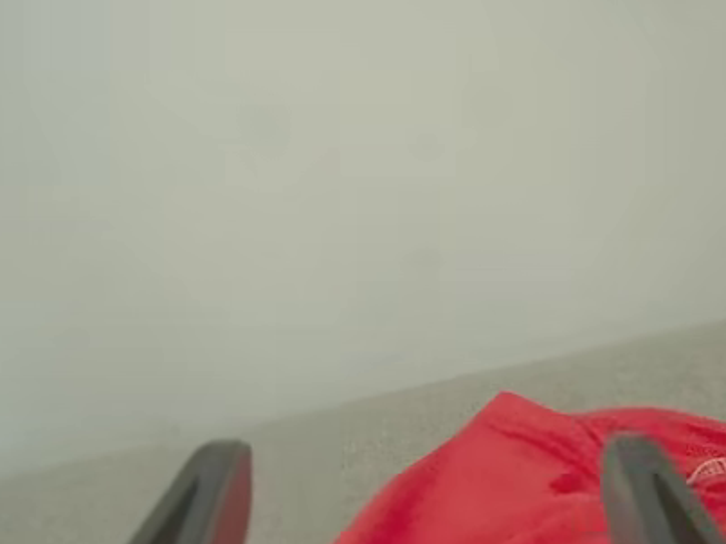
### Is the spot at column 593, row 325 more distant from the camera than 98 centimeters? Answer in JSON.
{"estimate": false}

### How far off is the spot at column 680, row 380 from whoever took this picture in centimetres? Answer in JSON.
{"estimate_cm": 36.3}

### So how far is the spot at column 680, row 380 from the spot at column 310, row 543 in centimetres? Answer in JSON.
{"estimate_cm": 17.5}

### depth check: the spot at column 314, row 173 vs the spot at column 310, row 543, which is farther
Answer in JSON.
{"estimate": "spot at column 314, row 173"}

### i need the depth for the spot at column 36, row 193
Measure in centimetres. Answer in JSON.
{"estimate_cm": 58.6}

